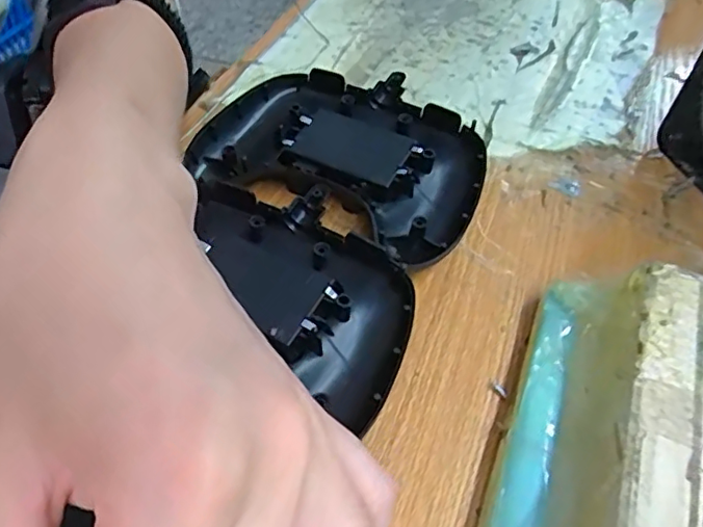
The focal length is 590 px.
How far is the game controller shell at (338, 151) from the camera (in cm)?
27.3
